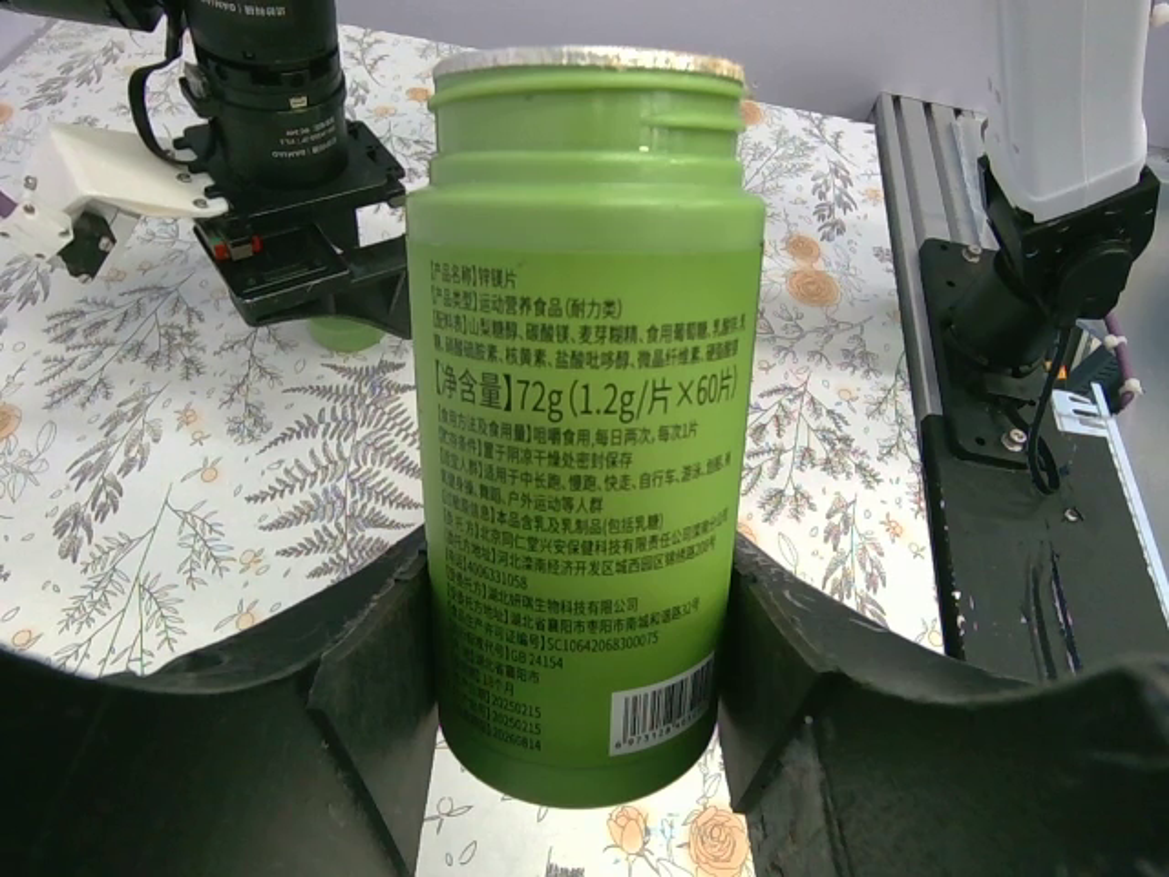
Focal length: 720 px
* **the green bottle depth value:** 86mm
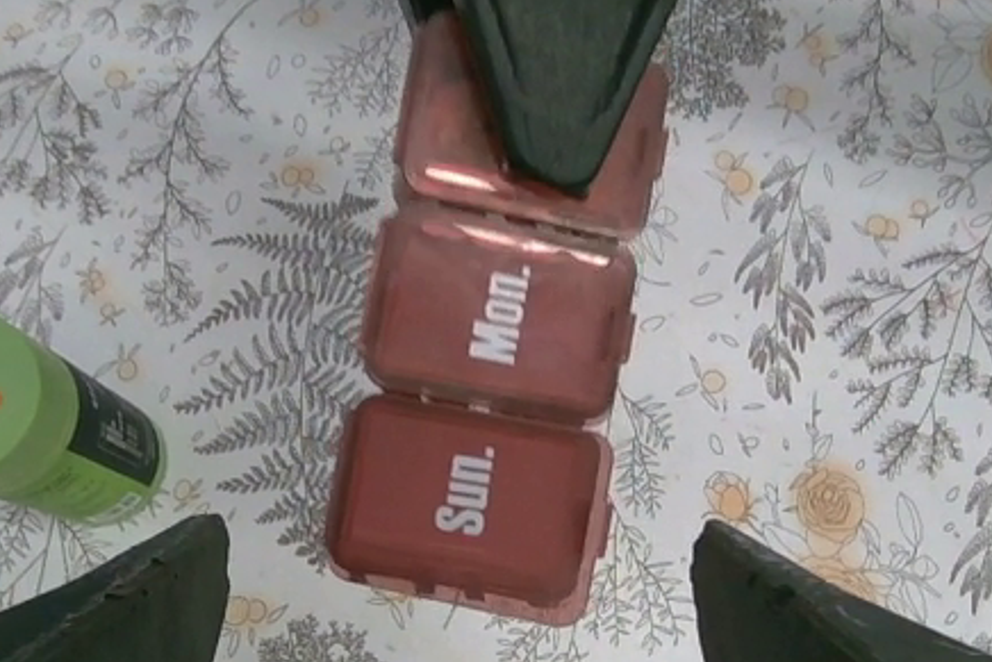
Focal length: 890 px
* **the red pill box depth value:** 128mm
